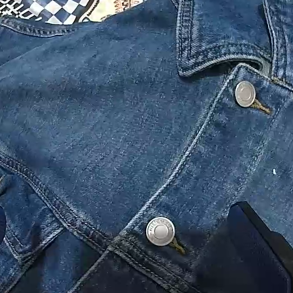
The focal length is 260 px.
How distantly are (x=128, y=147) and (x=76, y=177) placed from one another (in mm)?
36

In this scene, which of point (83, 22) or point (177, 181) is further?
point (83, 22)

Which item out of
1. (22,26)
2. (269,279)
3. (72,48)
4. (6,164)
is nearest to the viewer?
(269,279)

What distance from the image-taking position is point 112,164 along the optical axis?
0.15m

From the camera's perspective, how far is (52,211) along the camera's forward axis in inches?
5.76

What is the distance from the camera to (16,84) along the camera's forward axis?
19.0cm

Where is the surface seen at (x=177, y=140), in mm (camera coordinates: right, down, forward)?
(18, -3, 156)

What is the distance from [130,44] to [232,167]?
11.1 cm

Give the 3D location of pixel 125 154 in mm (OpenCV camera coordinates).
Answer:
(-12, 5, 156)

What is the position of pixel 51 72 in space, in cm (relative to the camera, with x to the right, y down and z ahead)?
(-7.2, -5.7, 18.7)

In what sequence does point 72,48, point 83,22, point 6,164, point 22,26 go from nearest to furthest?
1. point 6,164
2. point 72,48
3. point 22,26
4. point 83,22

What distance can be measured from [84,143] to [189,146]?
64mm

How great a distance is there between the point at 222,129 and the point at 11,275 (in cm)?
15.5

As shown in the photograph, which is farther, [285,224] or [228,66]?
[228,66]

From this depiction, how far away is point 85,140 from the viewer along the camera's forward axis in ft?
0.53

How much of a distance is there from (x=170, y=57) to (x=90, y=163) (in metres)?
0.09

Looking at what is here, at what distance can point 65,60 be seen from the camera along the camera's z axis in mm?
190

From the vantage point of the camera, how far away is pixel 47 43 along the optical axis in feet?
0.67

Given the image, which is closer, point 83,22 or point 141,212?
point 141,212

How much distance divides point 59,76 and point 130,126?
0.07 meters

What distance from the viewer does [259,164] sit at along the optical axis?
147mm

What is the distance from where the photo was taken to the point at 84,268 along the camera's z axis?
0.423ft

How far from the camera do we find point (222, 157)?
0.493 ft
